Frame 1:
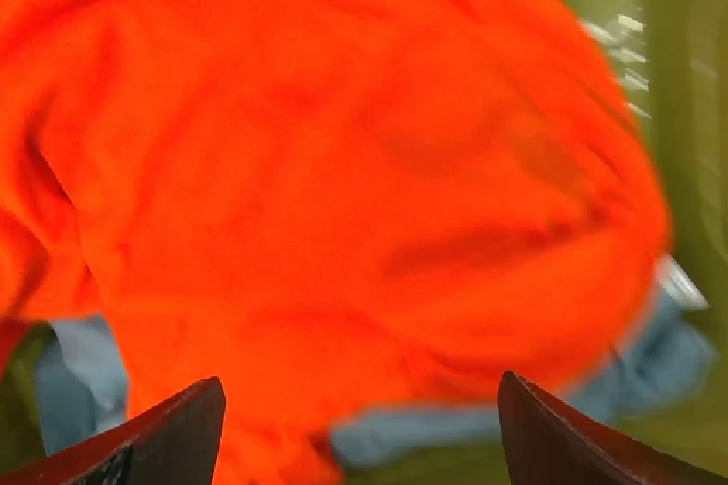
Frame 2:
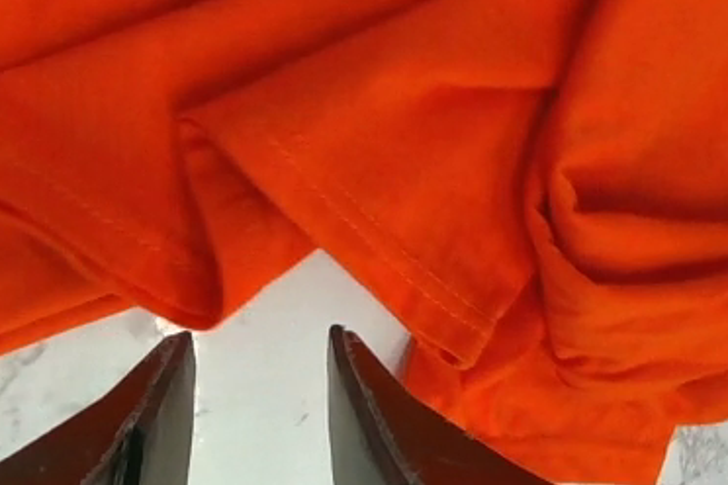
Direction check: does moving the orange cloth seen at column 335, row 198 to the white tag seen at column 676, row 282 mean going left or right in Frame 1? Right.
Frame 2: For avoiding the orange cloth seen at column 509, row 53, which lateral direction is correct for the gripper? Left.
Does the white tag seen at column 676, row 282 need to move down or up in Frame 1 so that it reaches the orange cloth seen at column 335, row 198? Up.
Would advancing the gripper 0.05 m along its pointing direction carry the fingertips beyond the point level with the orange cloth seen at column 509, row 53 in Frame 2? No.
